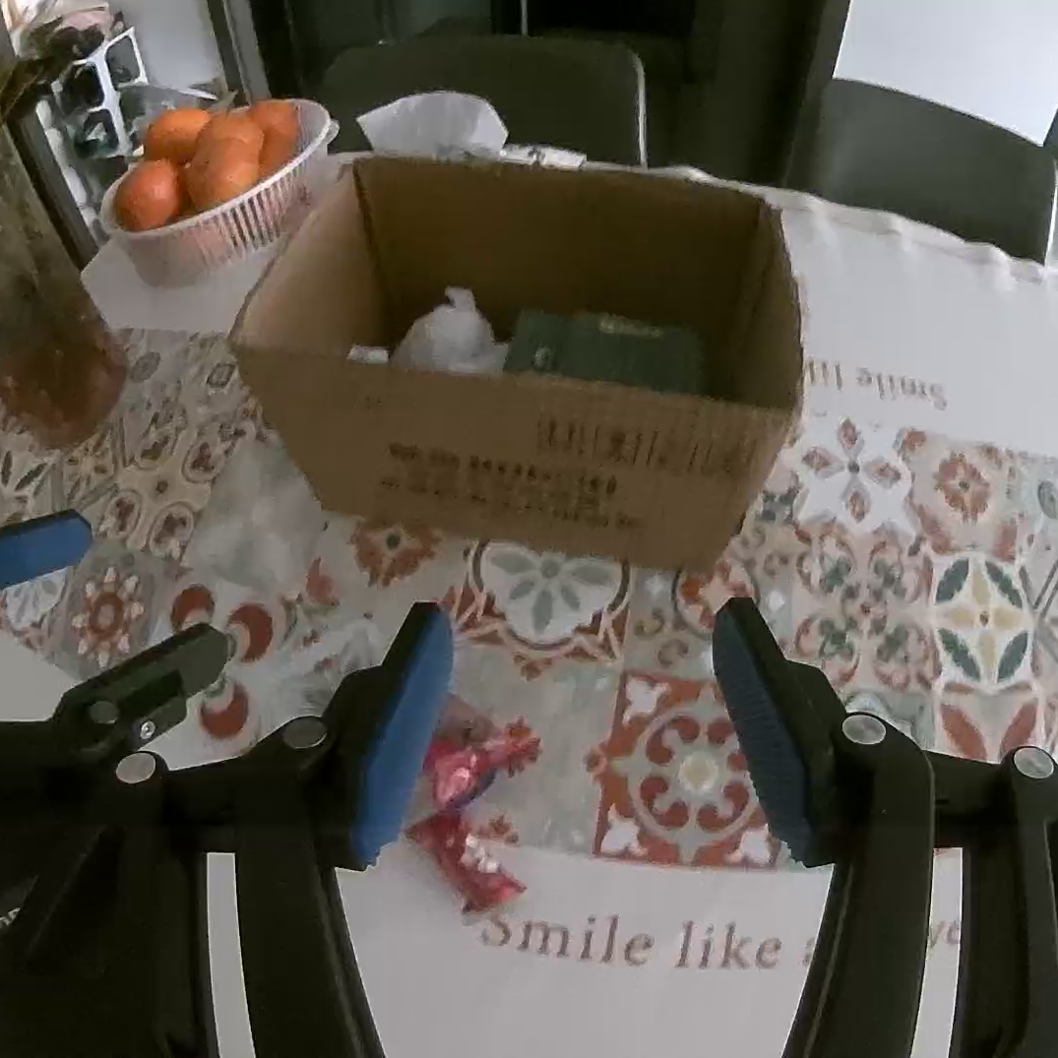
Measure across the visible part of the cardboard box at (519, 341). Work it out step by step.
True span ~ 20.1 cm
Endpoints: (487, 540), (547, 168)
Apparent span = sqrt((547 - 487)**2 + (540 - 168)**2) = 377 px
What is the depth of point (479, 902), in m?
0.217
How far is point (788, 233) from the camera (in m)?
0.515
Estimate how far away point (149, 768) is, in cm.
6.3
